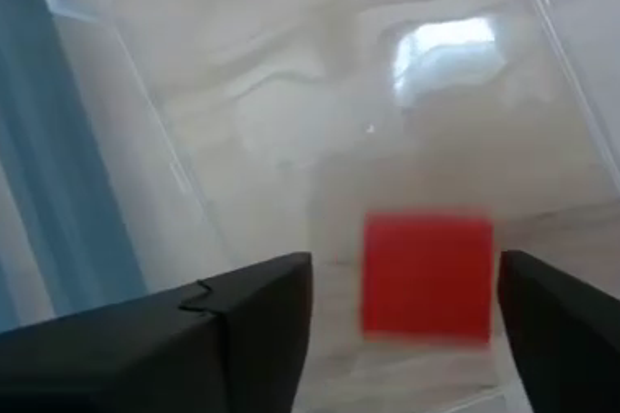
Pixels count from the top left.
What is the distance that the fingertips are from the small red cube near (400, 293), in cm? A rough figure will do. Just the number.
2
